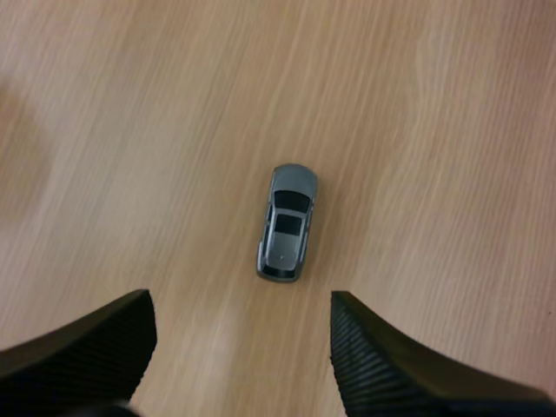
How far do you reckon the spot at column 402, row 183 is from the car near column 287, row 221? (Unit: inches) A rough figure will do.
3
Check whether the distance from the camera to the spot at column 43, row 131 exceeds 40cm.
No
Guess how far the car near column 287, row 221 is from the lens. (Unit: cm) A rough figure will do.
18
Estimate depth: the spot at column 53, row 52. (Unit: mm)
214
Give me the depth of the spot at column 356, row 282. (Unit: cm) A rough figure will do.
20
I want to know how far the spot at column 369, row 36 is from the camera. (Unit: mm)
215
